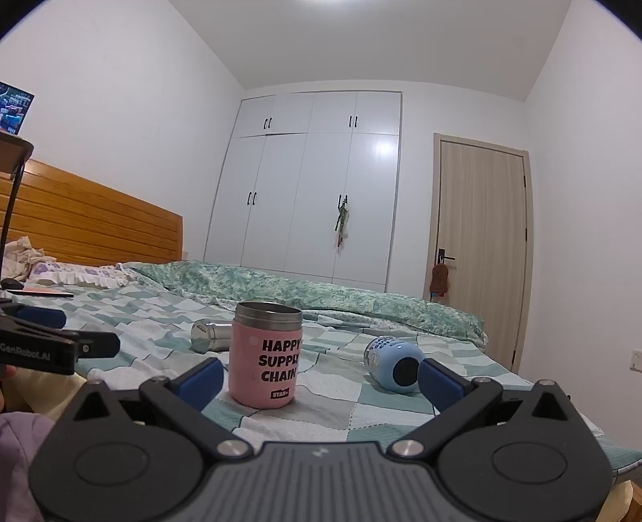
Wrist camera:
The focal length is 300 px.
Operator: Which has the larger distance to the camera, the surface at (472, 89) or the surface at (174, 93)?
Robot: the surface at (472, 89)
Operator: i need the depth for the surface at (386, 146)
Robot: 2.4 m
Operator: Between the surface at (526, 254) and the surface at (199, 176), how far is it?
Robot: 3.0 m
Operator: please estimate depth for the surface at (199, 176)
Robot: 2.5 m
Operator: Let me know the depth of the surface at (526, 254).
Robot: 2.1 m
